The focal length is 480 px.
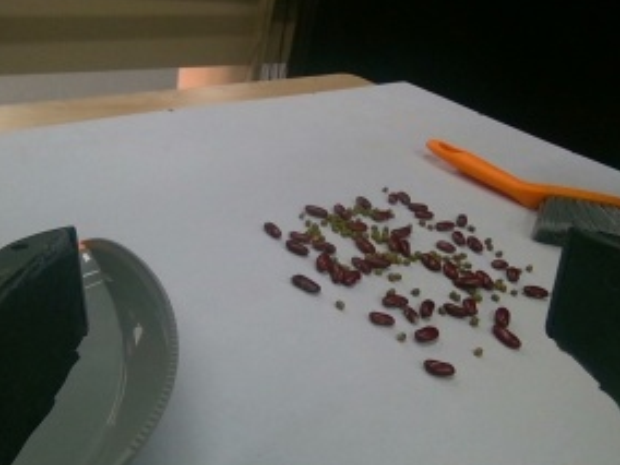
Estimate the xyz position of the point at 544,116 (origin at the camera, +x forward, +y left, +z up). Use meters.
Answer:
(0.870, -0.409, 0.203)

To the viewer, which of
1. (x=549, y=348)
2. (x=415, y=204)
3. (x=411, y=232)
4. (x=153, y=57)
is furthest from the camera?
(x=153, y=57)

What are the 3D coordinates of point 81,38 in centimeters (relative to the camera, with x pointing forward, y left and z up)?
(138.5, 69.6, 59.4)

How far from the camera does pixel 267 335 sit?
23.5 cm

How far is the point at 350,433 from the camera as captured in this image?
0.652 feet

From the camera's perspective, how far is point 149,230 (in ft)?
0.934

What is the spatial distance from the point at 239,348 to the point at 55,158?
0.219 meters

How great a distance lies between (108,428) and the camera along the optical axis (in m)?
0.163

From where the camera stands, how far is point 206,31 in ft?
5.350

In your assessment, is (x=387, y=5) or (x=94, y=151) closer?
(x=94, y=151)

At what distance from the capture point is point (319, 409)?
0.674 ft

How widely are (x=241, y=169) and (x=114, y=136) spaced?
112 millimetres

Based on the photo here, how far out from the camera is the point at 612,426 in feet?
0.778

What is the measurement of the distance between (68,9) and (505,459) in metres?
1.553

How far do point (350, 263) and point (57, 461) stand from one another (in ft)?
0.642

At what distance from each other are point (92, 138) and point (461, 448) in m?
0.337

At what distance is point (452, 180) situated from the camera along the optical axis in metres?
0.449

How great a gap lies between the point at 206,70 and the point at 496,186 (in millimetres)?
1558

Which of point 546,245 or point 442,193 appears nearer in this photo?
point 546,245

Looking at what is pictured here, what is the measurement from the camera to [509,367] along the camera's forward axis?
256mm

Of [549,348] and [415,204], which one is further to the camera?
[415,204]

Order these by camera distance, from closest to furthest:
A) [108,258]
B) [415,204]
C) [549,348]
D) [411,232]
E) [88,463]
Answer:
[88,463], [108,258], [549,348], [411,232], [415,204]

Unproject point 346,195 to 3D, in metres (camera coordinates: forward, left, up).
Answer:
(0.379, -0.027, 0.029)
